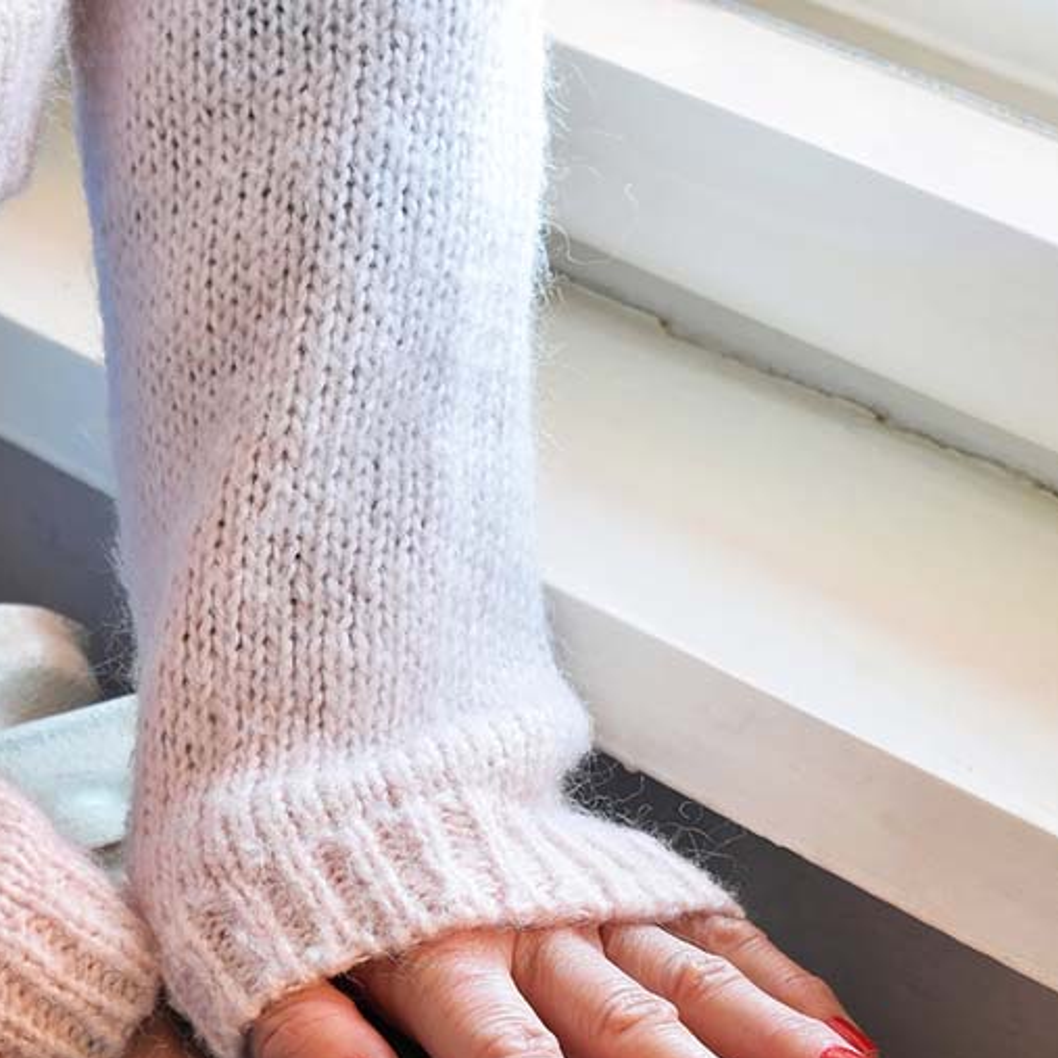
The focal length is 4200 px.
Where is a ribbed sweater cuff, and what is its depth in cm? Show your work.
Pixel: (387, 887)
Endpoints: (153, 925), (704, 871)
Span in pixels = √((704 − 153)² + (925 − 871)²) = 554 px
Actual span ≈ 10.5 cm
Depth = focal length × actual span ÷ span in pixels = 4200 × 10.5 ÷ 554 = 79.6 cm
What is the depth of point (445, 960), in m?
0.788
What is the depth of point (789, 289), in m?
0.935
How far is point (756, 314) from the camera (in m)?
0.948
